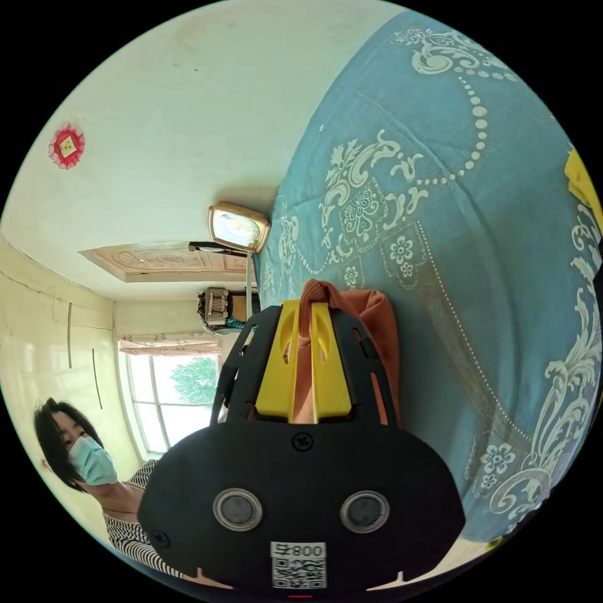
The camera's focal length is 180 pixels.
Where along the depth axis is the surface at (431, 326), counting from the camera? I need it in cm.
18.9 centimeters

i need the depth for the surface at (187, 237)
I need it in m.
1.261 meters

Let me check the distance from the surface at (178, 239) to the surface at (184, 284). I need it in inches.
58.0 inches

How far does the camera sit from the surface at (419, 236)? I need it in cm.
20.1 centimeters

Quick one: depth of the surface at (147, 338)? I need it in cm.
279.8 centimeters

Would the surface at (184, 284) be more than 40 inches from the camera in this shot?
Yes

